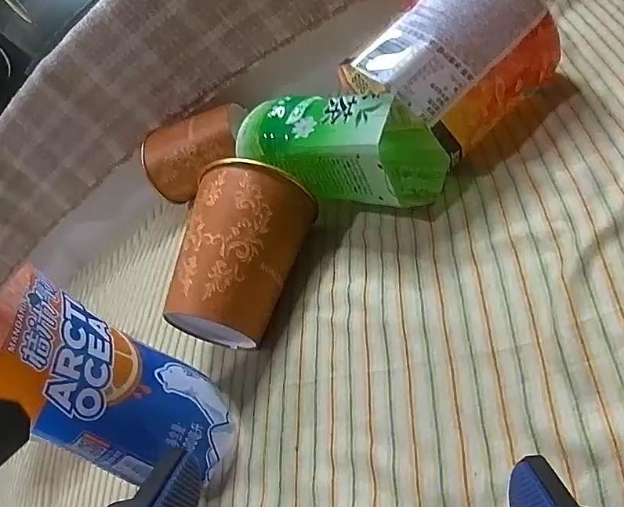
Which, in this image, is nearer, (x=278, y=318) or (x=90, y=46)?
(x=278, y=318)

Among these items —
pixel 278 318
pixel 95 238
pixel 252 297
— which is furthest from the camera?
pixel 95 238

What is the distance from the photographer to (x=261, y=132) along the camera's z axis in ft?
0.876

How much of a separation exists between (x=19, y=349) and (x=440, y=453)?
0.155 meters

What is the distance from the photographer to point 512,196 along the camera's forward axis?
0.210 meters

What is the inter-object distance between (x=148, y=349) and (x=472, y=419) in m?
0.140

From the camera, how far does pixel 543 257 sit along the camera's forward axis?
7.07 inches

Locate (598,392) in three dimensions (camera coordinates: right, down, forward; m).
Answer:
(0.095, 0.043, 0.134)

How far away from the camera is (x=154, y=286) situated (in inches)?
14.75

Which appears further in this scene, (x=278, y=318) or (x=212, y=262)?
(x=278, y=318)

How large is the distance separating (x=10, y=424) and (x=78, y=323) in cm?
5.0

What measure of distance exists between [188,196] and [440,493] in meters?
0.328

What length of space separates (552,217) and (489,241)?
3.0 cm

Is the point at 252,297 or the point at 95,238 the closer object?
the point at 252,297

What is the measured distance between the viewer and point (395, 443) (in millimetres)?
171

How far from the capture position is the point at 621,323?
142mm

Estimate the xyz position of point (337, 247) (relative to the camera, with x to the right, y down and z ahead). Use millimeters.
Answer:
(14, -3, 262)

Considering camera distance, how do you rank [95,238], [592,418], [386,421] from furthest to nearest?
[95,238], [386,421], [592,418]

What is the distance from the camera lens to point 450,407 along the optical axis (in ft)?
0.549

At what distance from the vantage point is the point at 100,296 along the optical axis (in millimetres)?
438

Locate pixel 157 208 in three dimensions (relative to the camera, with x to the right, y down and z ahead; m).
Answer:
(-0.155, -0.048, 0.466)

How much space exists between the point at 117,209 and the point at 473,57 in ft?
1.324

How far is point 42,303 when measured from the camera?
0.158 metres
